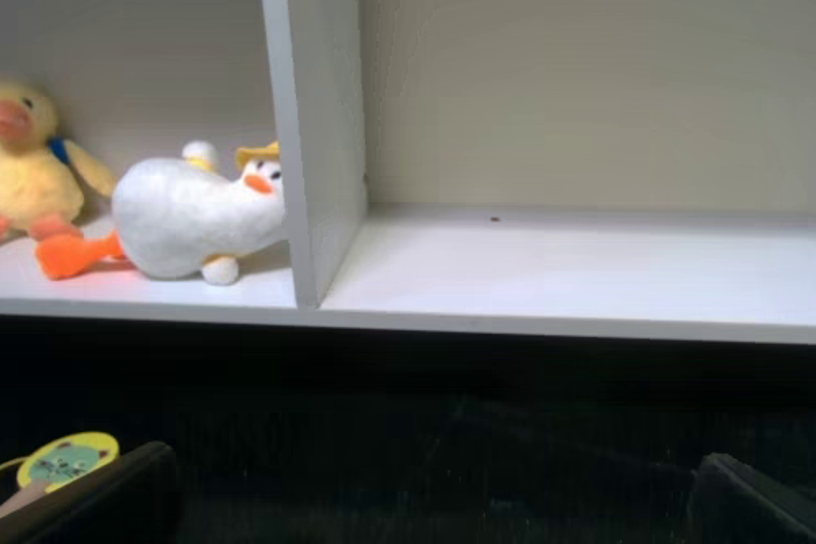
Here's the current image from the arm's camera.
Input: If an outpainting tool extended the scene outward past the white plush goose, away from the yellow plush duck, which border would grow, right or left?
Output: right
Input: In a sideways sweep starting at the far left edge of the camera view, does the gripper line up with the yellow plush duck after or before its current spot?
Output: before
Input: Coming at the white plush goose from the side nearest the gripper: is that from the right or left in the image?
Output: right
